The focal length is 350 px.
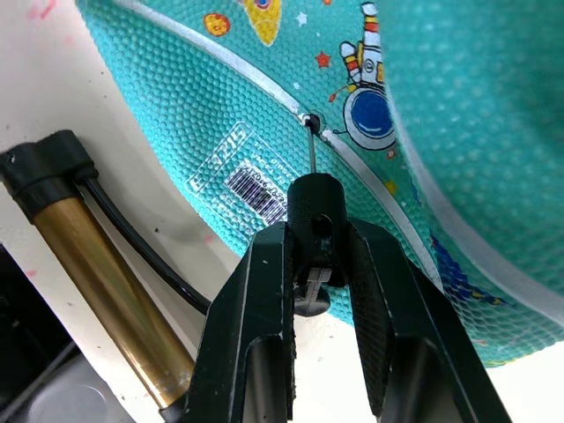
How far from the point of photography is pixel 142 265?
8.59 inches

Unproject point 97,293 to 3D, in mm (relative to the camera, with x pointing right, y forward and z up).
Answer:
(-110, 200, -52)

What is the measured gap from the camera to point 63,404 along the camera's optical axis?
32.6 centimetres

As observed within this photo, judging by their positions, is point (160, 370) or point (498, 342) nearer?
point (498, 342)

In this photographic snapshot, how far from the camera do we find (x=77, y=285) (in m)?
0.202

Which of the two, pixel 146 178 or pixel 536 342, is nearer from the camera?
pixel 536 342

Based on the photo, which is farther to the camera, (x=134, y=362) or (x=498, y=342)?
(x=134, y=362)

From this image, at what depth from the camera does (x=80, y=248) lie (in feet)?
0.665

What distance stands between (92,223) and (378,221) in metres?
0.176

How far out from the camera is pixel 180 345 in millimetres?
212

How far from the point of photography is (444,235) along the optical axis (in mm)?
63

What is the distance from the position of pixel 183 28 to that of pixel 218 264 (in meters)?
0.131

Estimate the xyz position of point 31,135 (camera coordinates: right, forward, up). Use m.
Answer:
(-0.166, 0.222, 0.047)

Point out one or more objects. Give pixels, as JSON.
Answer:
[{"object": "needle", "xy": [310, 146]}]

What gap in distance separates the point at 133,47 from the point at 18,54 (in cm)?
15.7

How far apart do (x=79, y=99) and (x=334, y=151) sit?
17.7 centimetres

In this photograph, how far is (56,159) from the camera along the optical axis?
0.208 m

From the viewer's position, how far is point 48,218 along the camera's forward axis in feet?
0.665
